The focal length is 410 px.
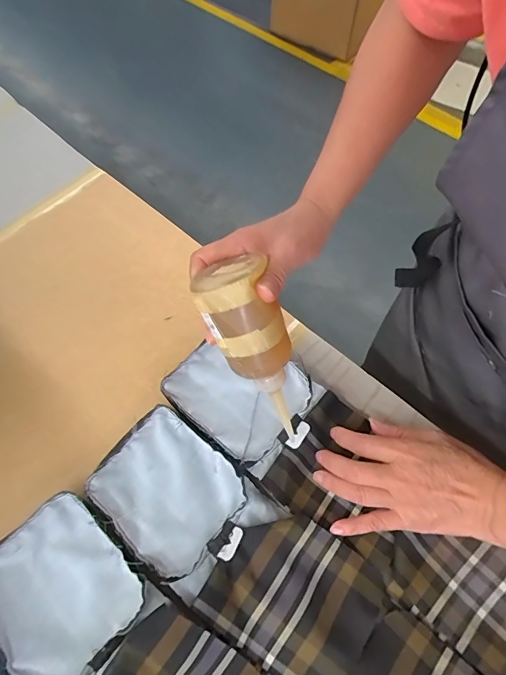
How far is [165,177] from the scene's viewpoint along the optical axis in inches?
60.85

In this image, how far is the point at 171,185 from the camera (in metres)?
1.522

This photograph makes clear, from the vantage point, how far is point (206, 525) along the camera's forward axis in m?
0.371

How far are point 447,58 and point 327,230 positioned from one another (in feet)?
0.613

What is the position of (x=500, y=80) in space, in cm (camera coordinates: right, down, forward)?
(12.3, -12.8, 20.4)

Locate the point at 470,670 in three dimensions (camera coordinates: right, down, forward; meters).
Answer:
(0.174, 0.268, 0.330)

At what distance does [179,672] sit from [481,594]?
25.8 cm

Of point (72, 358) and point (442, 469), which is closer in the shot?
point (442, 469)

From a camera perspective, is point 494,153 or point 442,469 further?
point 442,469

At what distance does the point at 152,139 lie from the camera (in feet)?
6.231

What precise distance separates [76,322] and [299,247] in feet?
0.951

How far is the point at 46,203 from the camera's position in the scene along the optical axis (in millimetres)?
536

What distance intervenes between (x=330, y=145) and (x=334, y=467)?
0.296 m

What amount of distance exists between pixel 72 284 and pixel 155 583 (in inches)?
13.70

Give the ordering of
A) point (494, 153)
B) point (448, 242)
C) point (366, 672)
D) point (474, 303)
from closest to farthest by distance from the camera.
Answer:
point (494, 153)
point (366, 672)
point (474, 303)
point (448, 242)

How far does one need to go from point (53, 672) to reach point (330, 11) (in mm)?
2163

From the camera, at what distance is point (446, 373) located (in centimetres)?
53.5

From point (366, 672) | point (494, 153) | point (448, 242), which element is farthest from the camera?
point (448, 242)

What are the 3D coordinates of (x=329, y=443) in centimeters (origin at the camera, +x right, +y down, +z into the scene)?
(7.8, 10.8, 41.8)

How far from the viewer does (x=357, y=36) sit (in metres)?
1.789

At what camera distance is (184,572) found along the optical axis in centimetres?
35.3

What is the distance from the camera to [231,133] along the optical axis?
93.07 inches

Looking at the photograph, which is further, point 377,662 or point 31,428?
point 31,428
